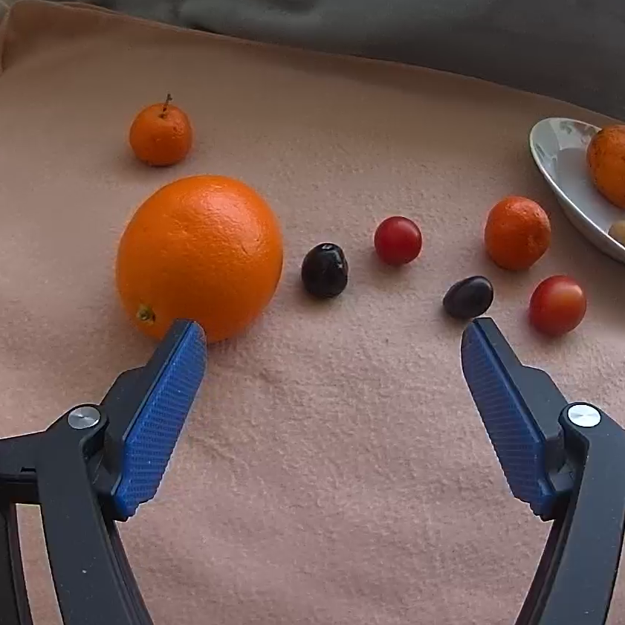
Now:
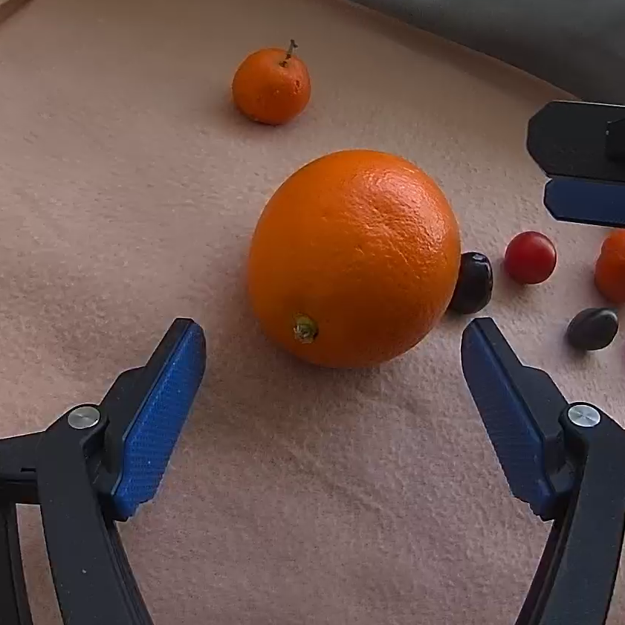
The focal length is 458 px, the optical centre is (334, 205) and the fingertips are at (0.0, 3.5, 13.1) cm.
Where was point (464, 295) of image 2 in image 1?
[325, 282]
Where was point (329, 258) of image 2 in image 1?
[146, 260]
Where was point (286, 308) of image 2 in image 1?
[131, 301]
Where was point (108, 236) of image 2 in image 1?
[36, 271]
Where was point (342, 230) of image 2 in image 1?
[152, 238]
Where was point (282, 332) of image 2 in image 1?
[136, 320]
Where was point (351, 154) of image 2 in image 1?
[180, 181]
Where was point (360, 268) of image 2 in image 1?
[165, 264]
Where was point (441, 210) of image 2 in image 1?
[251, 212]
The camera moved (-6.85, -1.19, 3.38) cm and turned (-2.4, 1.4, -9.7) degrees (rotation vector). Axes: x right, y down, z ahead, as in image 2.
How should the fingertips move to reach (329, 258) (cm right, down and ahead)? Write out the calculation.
In image 1: (146, 260)
Lens distortion: noticeable, but triangulation still works here
Without the rotation = (146, 260) rotated by (2.4, -1.4, 9.7) degrees = (128, 208)
Shift in x = 128 - 329 = -201 px
Pixels from centre = 128 - 334 = -206 px
Depth = (focal length * move right - pixels from centre * move ahead) / shift = (458 * (-6.85) - (-206) * 3.38) / (-201) = (-3137.3 - (-696.28)) / (-201) = -2441.02 / (-201) = 12.1 cm
Right of the camera = (x - centre x) * depth / focal length = (329 - 334) * 12.1 / 458 = -0.1 cm
Down from the camera = (y - centre y) * depth / focal length = (258 - 205) * 12.1 / 458 = 1.4 cm
Offset = (right, down, depth) - fingertips = (-0.1, 1.4, 12.1) - (0.0, 3.5, 13.1) = (-0.1, -2.1, -1.0) cm
Between the fingers? no
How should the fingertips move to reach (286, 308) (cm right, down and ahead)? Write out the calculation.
In image 1: (131, 301)
Lens distortion: too large to triangulate
Depth ≈ 11.6 cm
Right of the camera = (x - centre x) * depth / focal length = (286 - 334) * 11.6 / 458 = -1.2 cm
Down from the camera = (y - centre y) * depth / focal length = (308 - 205) * 11.6 / 458 = 2.6 cm
Offset = (right, down, depth) - fingertips = (-1.2, 2.6, 11.6) - (0.0, 3.5, 13.1) = (-1.2, -0.9, -1.5) cm
Between the fingers? maybe
